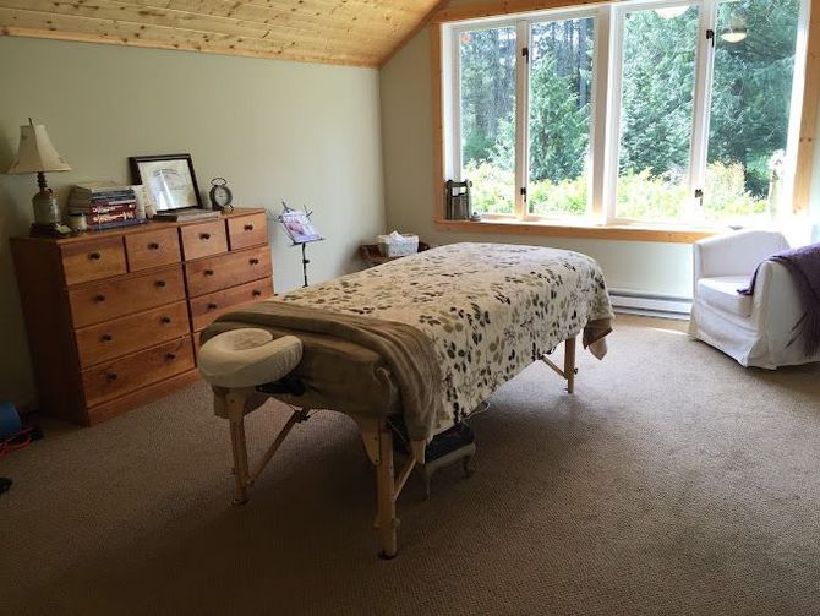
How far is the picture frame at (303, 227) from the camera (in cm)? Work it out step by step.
Opposite edges: (288, 210), (310, 243)
Actual size ≈ 27.1 cm
Size in the image = √((310 − 288)² + (243 − 210)²) = 40 px
Focal length ≈ 650 px
Depth = focal length × actual size / size in the image = 650 × 27.1 / 40 = 440.4 cm
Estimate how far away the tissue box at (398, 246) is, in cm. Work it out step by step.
Opposite edges: (378, 247), (419, 240)
Actual size ≈ 32.4 cm
Size in the image = √((419 − 378)² + (247 − 240)²) = 42 px
Depth = focal length × actual size / size in the image = 650 × 32.4 / 42 = 501.4 cm
